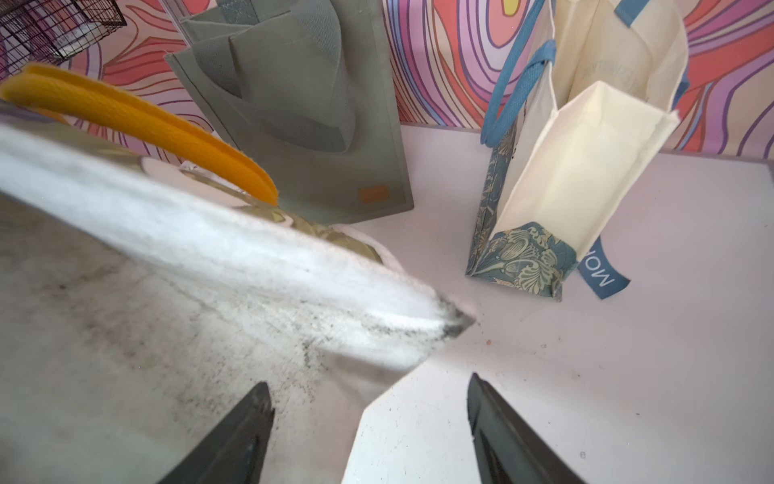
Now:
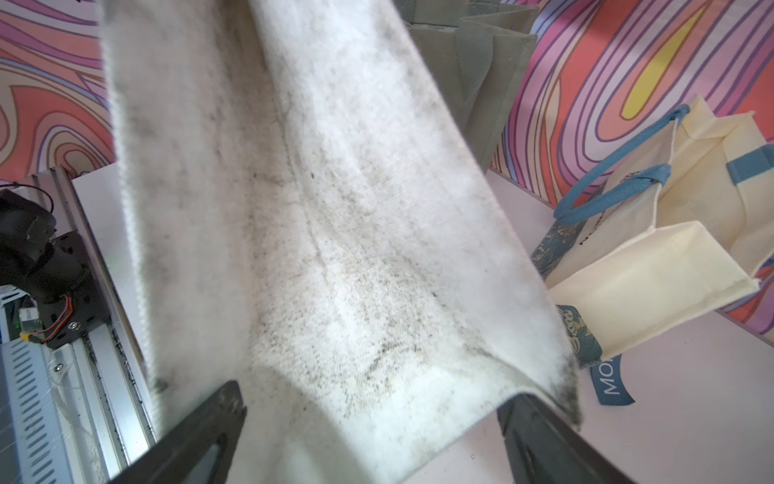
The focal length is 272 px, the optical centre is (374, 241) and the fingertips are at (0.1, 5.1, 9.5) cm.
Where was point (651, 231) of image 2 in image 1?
[554, 115]
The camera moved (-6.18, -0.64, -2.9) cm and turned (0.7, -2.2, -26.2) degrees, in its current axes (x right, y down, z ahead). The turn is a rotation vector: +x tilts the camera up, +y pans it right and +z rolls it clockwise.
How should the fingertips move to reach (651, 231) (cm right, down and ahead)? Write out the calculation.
Match in image 1: (554, 115)
Lens distortion: small, but non-square pixels can throw off triangulation
Estimated depth: about 21.9 cm
Right of the camera: about 22.5 cm
Down from the camera: about -0.8 cm
Offset = (right, down, depth) - fingertips = (22.5, -0.8, 21.9) - (0.1, 5.1, 9.5) = (22.4, -5.9, 12.4) cm
Between the fingers? no
